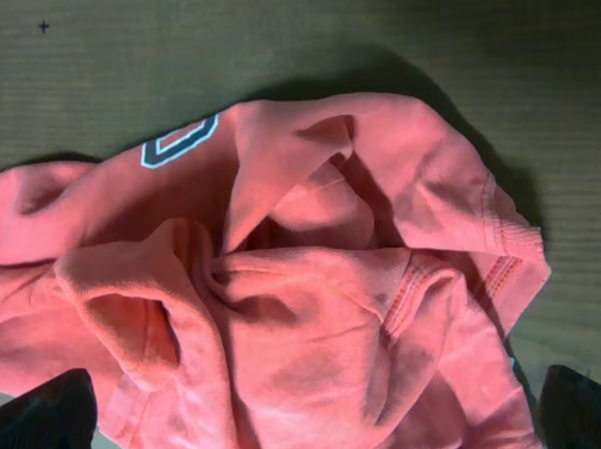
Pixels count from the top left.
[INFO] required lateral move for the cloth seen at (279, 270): left
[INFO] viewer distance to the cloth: 178 millimetres
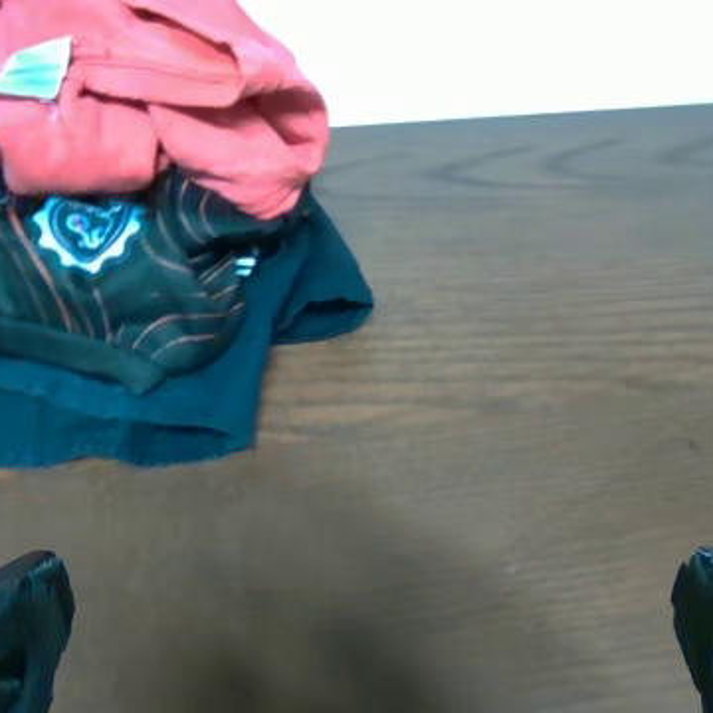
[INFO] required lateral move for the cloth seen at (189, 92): left
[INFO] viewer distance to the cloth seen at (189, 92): 290 millimetres
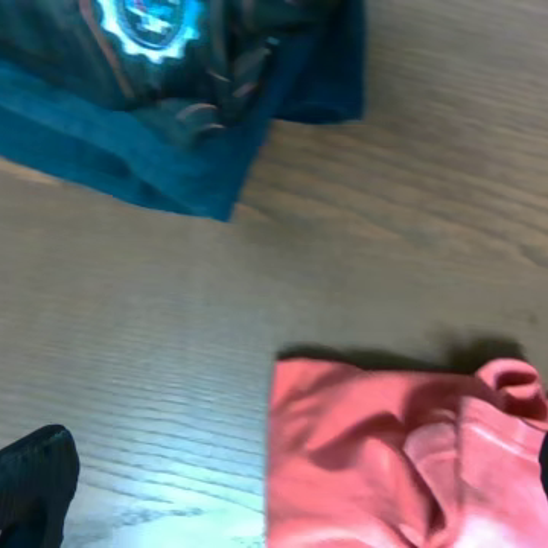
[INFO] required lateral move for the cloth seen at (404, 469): right
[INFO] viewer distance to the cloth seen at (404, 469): 258 millimetres
